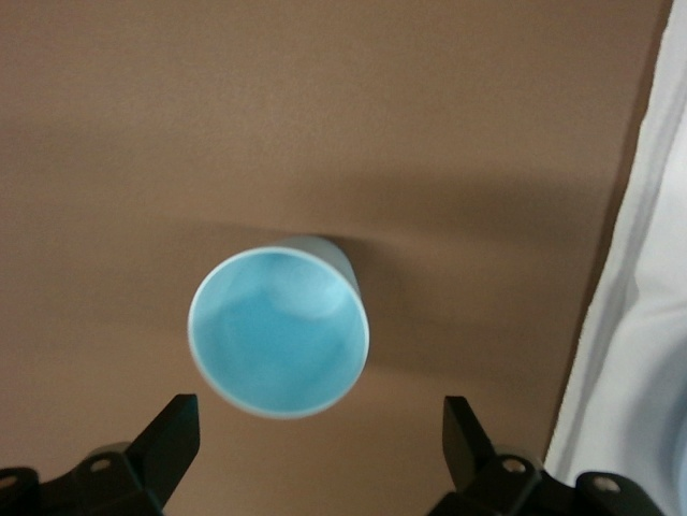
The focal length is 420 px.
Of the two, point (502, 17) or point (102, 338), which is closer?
point (502, 17)

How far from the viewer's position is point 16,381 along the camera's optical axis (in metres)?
0.282

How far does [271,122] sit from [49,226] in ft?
0.502

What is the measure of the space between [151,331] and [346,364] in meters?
0.143

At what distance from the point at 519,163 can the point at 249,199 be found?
6.07 inches

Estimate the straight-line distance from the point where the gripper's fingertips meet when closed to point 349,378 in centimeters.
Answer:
2.5

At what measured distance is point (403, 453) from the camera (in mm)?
279

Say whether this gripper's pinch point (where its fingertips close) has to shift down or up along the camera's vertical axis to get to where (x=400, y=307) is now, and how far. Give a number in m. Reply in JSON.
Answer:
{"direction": "up", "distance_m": 0.035}

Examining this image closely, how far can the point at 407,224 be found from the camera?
0.793 ft

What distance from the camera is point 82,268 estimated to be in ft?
0.852

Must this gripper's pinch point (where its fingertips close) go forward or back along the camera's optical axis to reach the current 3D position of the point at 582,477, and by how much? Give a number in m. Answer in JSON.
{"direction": "back", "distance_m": 0.066}

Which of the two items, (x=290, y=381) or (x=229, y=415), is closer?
(x=290, y=381)

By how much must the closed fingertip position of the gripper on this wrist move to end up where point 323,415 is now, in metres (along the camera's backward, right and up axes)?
(-0.111, -0.005, -0.039)

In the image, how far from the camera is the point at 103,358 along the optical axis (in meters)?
0.275

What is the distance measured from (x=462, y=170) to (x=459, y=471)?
0.525 ft

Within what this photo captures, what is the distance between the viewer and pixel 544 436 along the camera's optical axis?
270mm

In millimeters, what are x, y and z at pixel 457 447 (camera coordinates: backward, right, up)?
(-129, 35, -58)

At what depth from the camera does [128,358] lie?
0.898 ft

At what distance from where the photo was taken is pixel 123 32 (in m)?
0.224

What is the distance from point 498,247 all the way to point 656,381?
13.0 centimetres

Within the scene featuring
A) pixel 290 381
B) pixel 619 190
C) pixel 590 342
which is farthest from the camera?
pixel 590 342

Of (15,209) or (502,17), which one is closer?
(502,17)

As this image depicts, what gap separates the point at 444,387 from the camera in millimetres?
266

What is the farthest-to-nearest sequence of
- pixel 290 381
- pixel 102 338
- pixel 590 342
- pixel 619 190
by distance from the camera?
1. pixel 102 338
2. pixel 590 342
3. pixel 619 190
4. pixel 290 381

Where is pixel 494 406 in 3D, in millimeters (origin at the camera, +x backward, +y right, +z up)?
(-267, 95, -93)

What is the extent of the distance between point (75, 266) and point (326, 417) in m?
0.188

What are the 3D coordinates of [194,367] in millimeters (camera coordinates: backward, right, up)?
(-272, -100, -69)
